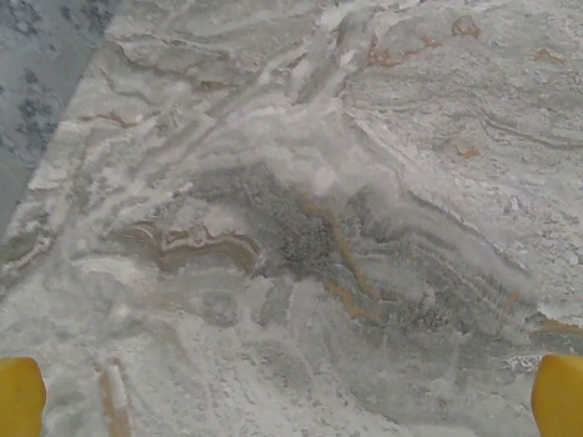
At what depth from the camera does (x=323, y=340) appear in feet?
0.67

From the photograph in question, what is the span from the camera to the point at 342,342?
20.1cm

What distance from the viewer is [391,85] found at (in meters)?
0.25

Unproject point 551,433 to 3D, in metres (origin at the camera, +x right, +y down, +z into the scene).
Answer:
(0.047, 0.039, 0.090)

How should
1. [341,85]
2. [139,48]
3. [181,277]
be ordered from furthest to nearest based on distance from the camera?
1. [139,48]
2. [341,85]
3. [181,277]

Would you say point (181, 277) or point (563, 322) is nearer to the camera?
point (563, 322)

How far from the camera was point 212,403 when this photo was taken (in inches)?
8.04

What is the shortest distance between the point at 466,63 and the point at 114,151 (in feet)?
0.65

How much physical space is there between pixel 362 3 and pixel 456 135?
0.346ft

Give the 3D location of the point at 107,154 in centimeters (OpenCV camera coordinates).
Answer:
(-10.8, -3.8, 28.3)

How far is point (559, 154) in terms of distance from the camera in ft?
0.68

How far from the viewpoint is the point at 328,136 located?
0.803 ft

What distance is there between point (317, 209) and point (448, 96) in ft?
0.27

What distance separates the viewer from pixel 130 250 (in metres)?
0.25

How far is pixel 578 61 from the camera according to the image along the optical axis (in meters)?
0.22

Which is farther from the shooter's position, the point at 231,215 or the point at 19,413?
the point at 231,215

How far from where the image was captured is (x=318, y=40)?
274 mm

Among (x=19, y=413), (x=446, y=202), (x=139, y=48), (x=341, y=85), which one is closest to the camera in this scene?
(x=19, y=413)

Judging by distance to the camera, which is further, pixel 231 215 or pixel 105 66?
pixel 105 66

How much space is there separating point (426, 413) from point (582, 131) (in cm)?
13.5

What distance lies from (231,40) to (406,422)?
0.749ft

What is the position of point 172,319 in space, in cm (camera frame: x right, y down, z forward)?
(-5.5, 4.6, 22.6)

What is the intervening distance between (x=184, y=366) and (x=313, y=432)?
0.208ft
